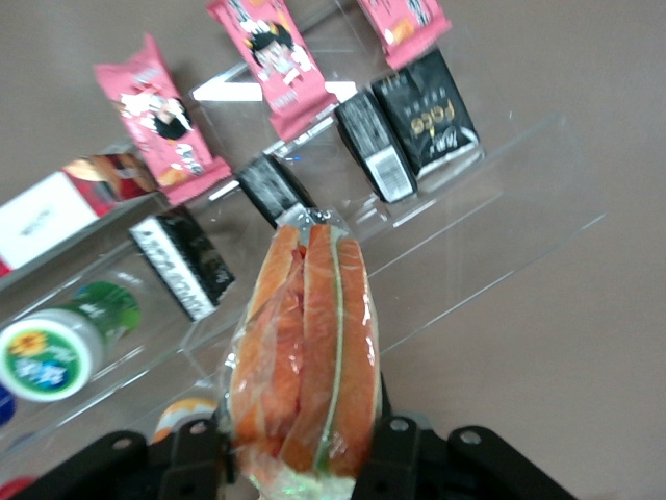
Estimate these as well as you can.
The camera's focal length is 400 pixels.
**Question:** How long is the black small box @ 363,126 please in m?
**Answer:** 0.070m

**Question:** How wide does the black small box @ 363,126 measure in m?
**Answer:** 0.029m

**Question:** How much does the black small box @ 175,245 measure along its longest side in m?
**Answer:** 0.070m

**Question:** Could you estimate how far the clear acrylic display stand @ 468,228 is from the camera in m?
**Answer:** 0.413m

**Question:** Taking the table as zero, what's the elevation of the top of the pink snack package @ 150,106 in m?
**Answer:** 0.067m

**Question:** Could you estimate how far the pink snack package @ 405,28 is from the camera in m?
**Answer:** 0.311m

